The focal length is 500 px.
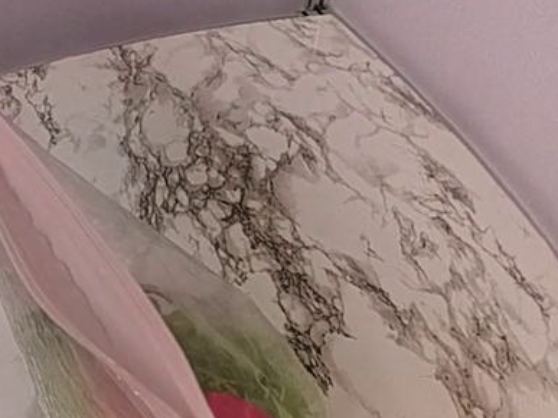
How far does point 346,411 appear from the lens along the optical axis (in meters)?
0.370

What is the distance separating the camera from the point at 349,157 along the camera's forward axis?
22.11 inches

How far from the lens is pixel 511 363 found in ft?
1.361

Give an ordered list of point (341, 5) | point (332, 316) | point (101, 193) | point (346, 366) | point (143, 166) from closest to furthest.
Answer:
1. point (346, 366)
2. point (332, 316)
3. point (101, 193)
4. point (143, 166)
5. point (341, 5)

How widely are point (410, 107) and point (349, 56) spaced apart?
12.9 centimetres

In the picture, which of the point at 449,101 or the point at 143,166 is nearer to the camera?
the point at 143,166

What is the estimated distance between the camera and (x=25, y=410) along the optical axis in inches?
12.95

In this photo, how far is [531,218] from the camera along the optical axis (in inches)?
21.99

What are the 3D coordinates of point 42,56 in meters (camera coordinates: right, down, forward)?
(-0.356, -0.244, 0.687)

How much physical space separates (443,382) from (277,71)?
44.5cm

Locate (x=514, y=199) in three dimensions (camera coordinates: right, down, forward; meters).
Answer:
(0.293, -0.016, 0.577)

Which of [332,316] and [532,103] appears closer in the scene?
[332,316]

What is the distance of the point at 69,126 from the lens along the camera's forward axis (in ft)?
1.789

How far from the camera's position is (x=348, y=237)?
48.6 cm

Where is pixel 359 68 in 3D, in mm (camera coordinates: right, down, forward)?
(118, -201, 693)

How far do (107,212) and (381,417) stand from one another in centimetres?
30.8

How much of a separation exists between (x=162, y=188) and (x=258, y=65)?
10.15 inches

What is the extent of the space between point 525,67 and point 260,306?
40.8 centimetres

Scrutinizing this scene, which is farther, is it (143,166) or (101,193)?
(143,166)

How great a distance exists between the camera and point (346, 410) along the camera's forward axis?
0.371 m

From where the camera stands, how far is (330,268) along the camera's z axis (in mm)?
457

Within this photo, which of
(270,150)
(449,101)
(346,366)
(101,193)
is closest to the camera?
(346,366)

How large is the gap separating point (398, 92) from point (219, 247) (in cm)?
36.1
